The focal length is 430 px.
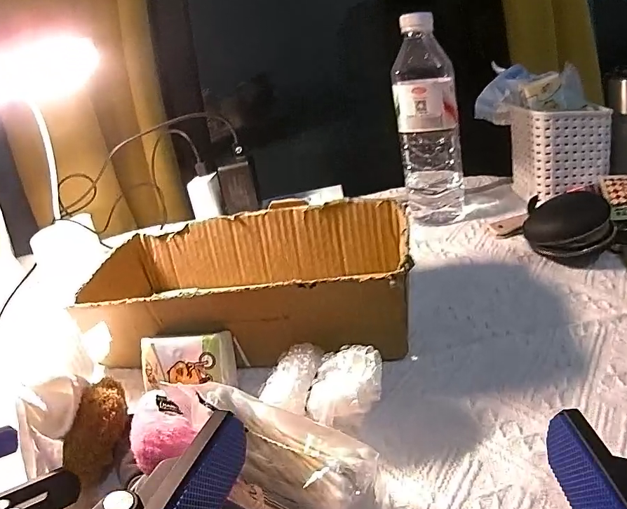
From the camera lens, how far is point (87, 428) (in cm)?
20.7

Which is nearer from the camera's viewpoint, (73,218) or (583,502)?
(583,502)

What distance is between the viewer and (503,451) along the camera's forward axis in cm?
18.8

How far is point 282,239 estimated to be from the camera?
1.242ft

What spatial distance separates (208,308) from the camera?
0.870 ft

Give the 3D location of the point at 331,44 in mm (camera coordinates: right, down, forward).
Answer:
(22, -460, 871)

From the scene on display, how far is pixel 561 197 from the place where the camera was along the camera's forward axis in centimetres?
34.5

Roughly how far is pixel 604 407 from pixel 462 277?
171 millimetres

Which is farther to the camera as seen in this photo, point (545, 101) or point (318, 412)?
point (545, 101)

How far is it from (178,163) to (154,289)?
15.31 inches

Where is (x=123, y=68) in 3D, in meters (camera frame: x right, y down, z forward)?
(-0.314, -0.297, 0.602)

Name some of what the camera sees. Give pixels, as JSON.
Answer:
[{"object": "water bottle", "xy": [426, 130]}, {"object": "box", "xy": [262, 284]}]

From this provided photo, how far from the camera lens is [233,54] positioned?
0.838 metres

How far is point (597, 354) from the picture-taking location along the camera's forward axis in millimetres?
227

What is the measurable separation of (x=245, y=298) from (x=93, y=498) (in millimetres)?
159

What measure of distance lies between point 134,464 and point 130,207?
602 mm

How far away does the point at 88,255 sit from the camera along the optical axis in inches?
20.05

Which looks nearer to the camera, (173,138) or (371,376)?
(371,376)
